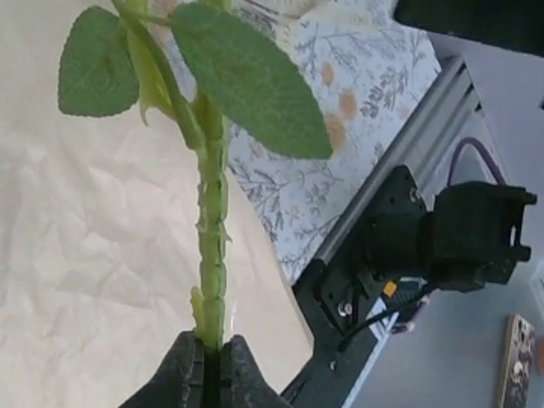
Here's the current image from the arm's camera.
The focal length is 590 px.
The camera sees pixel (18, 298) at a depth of 13 inches.
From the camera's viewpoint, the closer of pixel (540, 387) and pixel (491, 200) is pixel (491, 200).
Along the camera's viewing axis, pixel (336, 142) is 23 inches out.
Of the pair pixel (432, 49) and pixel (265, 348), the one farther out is pixel (432, 49).
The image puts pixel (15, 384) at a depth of 13 inches.
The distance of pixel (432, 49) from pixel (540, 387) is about 20 inches.
